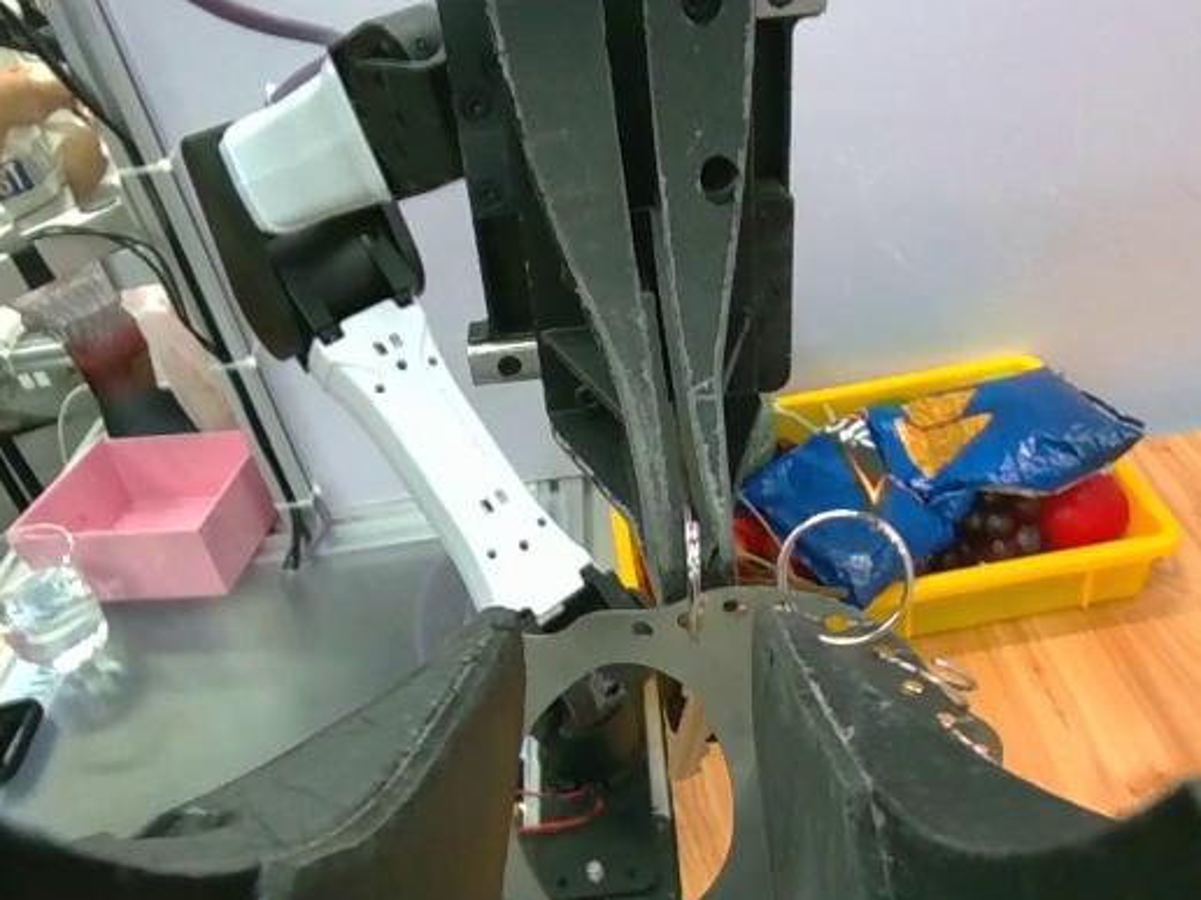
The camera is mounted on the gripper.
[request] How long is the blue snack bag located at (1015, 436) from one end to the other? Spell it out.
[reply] Fifteen centimetres
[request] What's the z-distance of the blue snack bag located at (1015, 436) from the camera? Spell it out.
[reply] Sixty-six centimetres
